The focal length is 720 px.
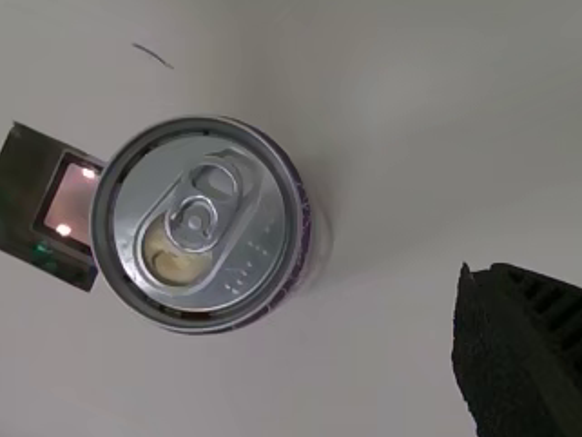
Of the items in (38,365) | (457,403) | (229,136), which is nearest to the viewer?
(229,136)

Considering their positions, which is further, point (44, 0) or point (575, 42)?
point (44, 0)

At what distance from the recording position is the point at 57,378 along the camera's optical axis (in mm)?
338

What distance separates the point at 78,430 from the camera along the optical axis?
335 millimetres

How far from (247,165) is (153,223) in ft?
0.094

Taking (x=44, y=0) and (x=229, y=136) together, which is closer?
(x=229, y=136)

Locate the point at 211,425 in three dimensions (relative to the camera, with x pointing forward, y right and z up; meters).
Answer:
(0.329, -0.038, -0.097)

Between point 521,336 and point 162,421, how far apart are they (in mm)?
266

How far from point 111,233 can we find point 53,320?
177 millimetres

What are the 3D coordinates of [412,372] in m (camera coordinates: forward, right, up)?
(0.321, 0.054, -0.069)

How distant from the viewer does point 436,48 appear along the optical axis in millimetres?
330

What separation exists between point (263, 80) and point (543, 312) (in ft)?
0.830

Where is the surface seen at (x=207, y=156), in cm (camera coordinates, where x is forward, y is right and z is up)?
(18.2, -2.1, 1.6)

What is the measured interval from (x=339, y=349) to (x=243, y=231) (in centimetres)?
15.8

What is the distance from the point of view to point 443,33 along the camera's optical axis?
33.0 cm

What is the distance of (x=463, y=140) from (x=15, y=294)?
0.739ft

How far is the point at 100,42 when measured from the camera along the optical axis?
0.346 meters

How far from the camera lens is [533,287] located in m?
0.106

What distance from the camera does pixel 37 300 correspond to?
0.342 metres

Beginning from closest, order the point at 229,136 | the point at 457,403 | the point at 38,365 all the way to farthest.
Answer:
the point at 229,136, the point at 457,403, the point at 38,365

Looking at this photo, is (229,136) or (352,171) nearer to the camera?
(229,136)

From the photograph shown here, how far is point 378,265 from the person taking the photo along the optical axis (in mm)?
326

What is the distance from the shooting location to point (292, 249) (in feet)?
0.595
